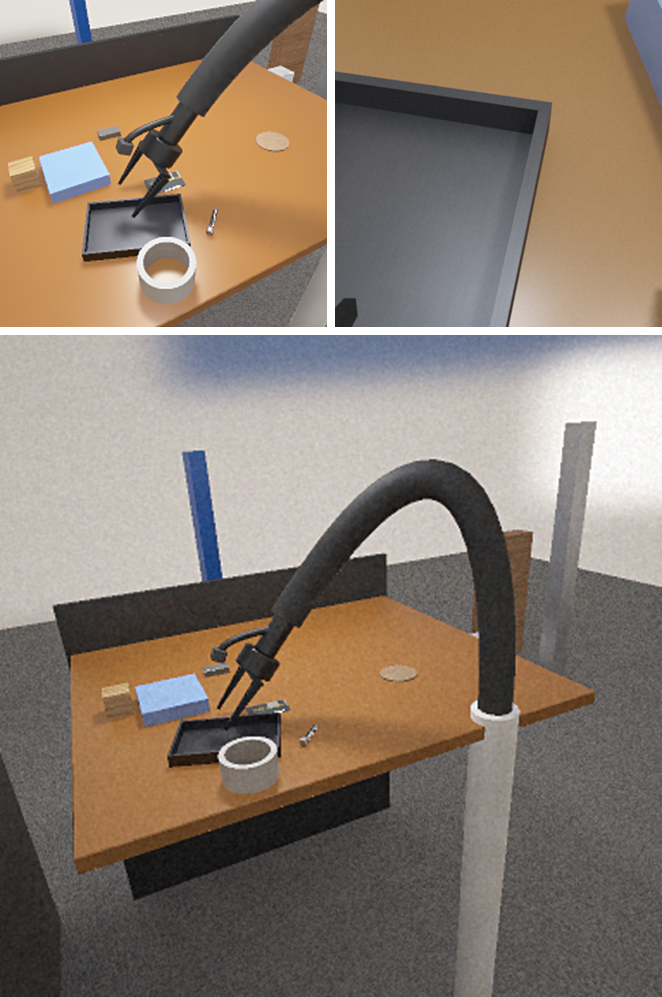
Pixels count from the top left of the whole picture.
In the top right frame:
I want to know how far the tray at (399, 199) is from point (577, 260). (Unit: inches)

3.1in

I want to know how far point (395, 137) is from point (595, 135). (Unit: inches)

3.7in

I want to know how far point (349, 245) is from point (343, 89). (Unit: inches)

2.9in

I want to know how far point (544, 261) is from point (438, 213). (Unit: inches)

1.9in

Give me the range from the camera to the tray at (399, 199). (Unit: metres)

0.146m

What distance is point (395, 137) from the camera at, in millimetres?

161mm

